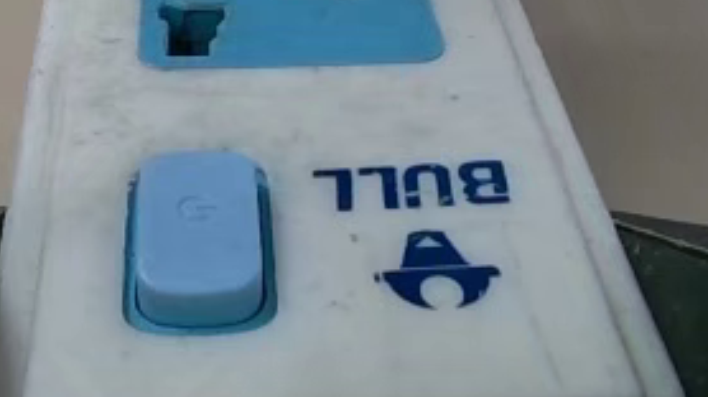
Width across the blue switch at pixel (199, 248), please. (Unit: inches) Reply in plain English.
Looks like 0.4 inches.

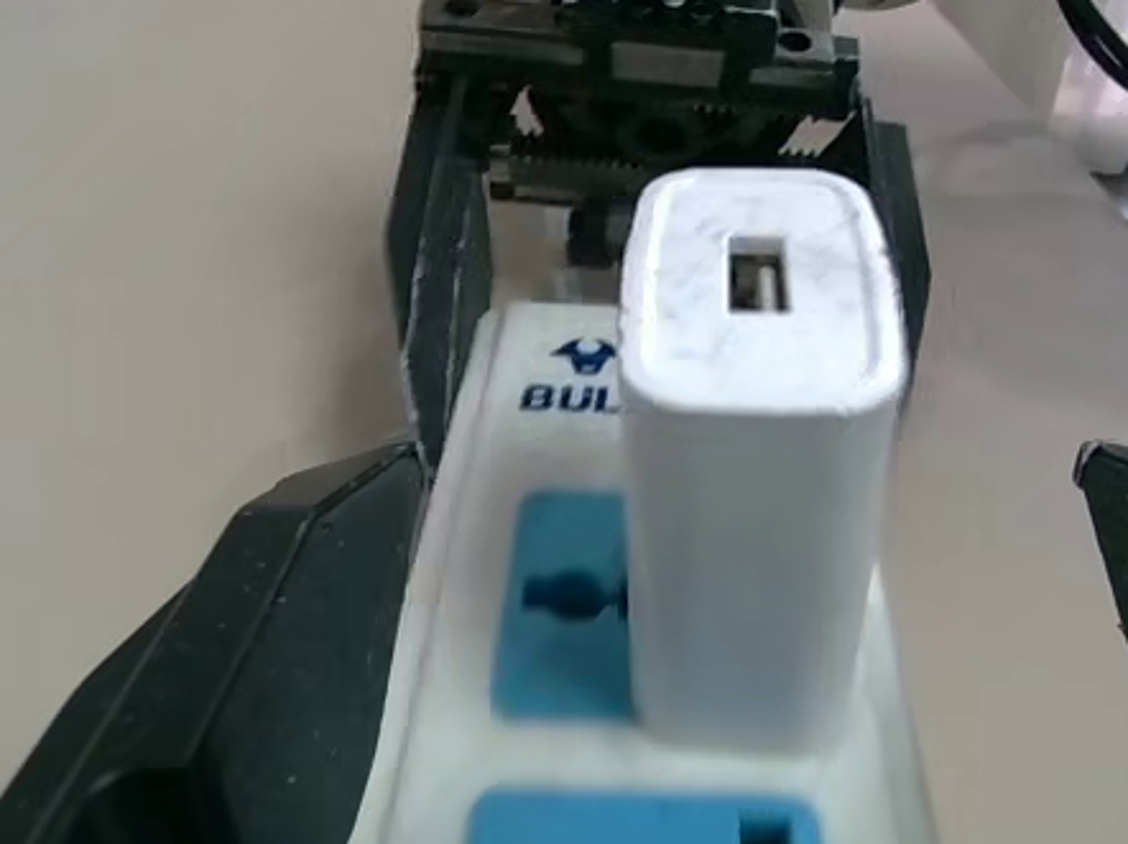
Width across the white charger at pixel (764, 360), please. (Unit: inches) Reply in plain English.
Looks like 0.9 inches.

